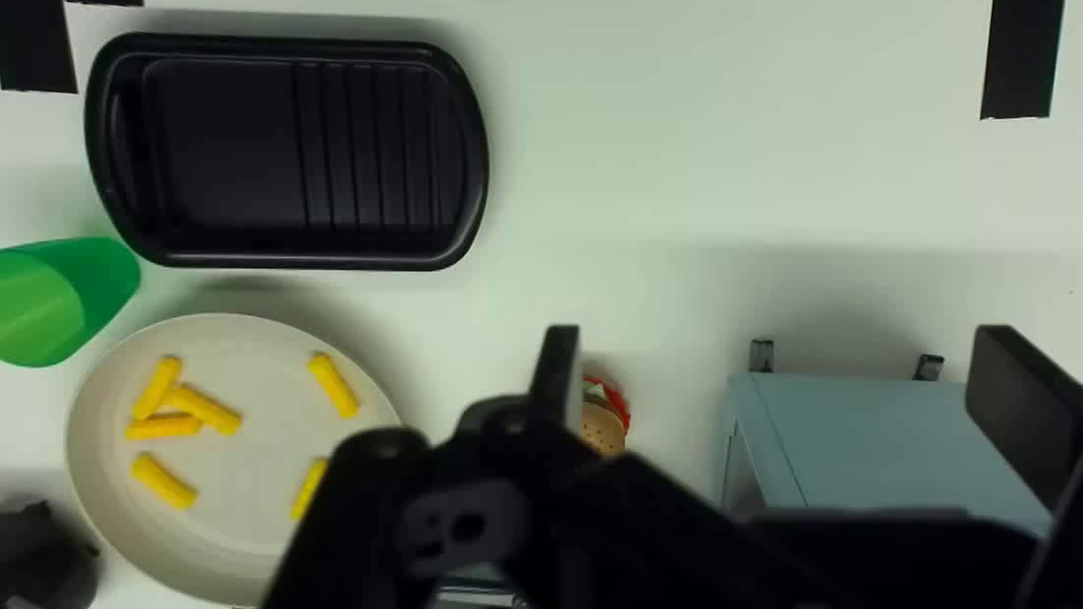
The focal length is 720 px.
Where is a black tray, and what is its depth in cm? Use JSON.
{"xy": [235, 148], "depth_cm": 49.6}
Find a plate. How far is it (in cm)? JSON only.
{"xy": [260, 359], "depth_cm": 54.1}
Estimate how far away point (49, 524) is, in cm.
56.5
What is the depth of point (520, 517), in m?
0.11
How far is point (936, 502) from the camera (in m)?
0.39
